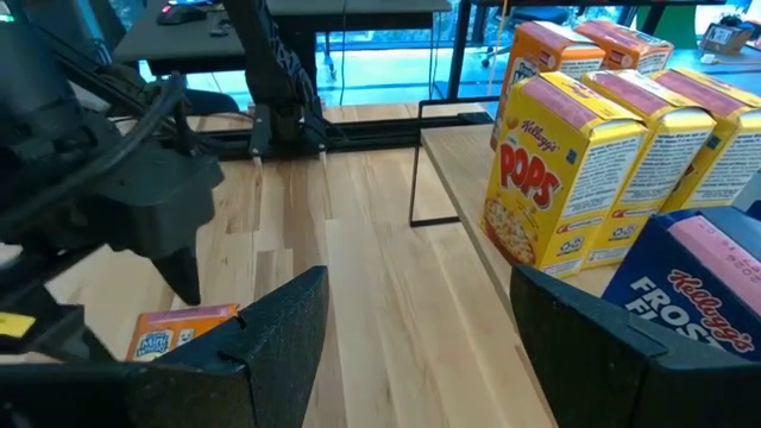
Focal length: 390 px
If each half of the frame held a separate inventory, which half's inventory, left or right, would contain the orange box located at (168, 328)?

Left

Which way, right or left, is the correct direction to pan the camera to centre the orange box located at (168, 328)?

Left

